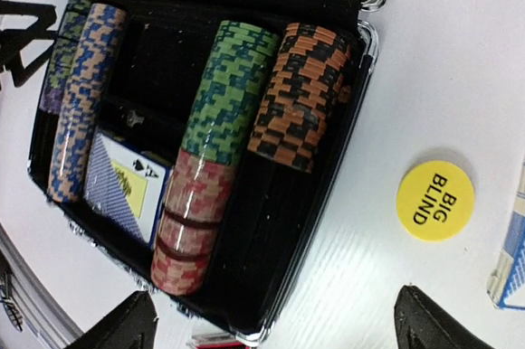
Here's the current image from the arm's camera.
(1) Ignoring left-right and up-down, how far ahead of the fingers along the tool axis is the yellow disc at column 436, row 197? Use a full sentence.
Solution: Measured along the approach axis, the fingertips are short of the yellow disc at column 436, row 197 by 7.8 centimetres.
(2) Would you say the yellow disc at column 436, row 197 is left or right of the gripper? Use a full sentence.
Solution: With the gripper as reference, the yellow disc at column 436, row 197 sits to the right.
